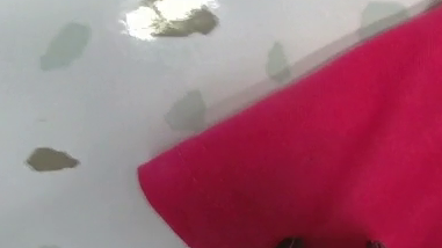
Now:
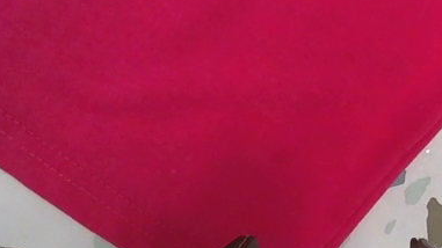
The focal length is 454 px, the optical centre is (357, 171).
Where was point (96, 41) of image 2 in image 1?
out of view
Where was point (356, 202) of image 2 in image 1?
out of view
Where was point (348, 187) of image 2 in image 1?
out of view
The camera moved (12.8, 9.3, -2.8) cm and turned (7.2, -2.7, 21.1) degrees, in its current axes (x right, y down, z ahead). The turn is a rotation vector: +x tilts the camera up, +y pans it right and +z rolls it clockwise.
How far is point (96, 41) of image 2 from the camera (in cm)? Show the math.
Same point in image 1: out of view, so can't triangulate
Depth ≈ 17.9 cm
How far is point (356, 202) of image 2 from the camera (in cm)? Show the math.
Same point in image 1: out of view, so can't triangulate
Depth ≈ 21.9 cm
